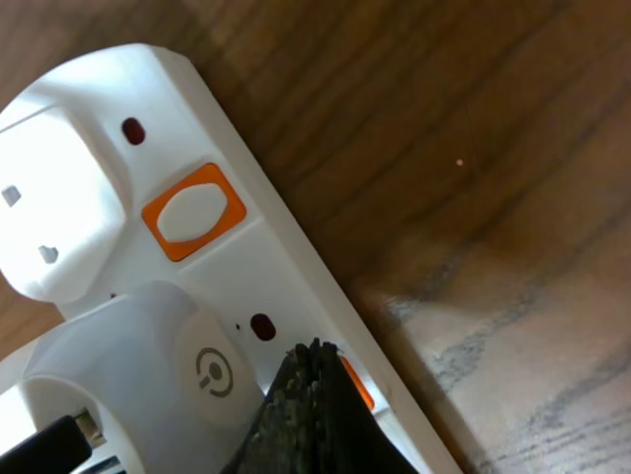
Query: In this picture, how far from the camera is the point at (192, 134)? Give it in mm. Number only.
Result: 100
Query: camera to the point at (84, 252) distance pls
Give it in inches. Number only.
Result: 4.1
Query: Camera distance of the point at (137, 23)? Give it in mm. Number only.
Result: 119
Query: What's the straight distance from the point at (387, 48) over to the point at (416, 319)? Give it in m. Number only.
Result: 0.069
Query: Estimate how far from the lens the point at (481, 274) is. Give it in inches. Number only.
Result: 4.3
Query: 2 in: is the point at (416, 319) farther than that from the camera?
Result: yes
